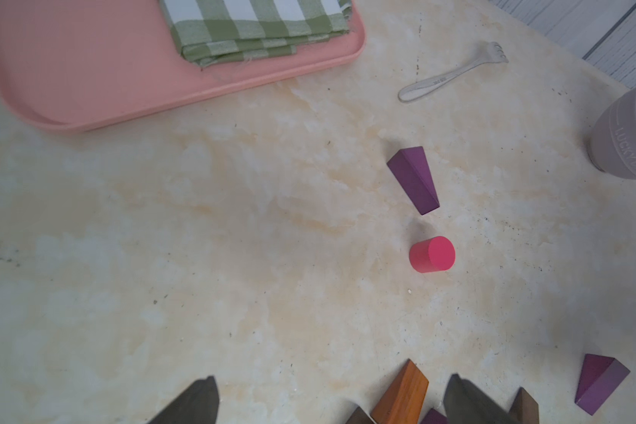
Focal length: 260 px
If this photo were cut into a left photo and a right photo, which one, left or right, would the green checked cloth at (x=220, y=31) mostly fit into?
Answer:
left
Nudging the pink cylinder at (x=431, y=253) sideways with fingers on its right side in the camera's view: toward the gripper or away from the gripper?
Answer:
toward the gripper
